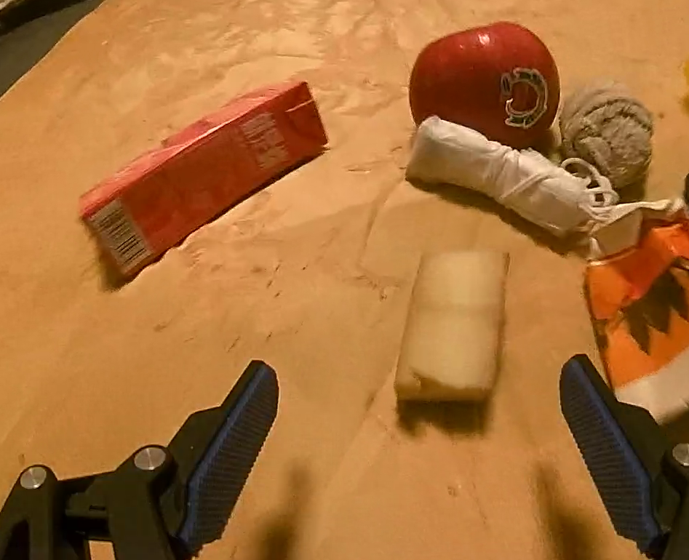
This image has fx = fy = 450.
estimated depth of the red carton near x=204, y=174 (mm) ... 208
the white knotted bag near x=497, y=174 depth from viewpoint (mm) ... 182
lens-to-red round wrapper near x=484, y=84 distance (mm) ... 180
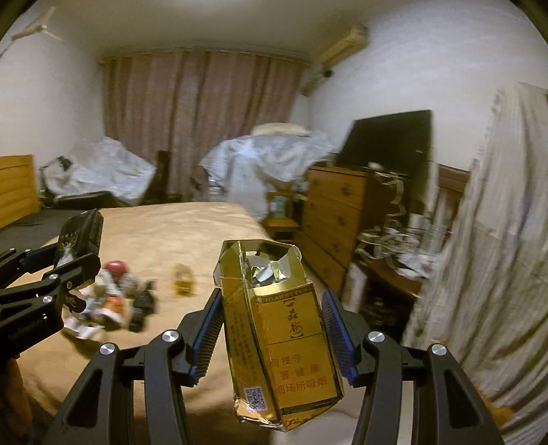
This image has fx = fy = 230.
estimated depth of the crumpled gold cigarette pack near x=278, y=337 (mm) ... 96
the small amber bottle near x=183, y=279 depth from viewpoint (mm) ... 502
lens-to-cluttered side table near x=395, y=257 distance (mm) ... 990
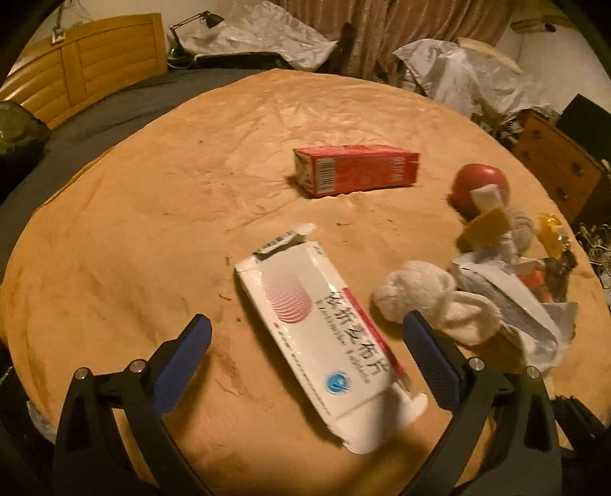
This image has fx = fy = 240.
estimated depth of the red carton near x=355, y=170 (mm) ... 204
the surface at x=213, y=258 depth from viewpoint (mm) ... 146
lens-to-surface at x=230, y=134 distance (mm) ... 289
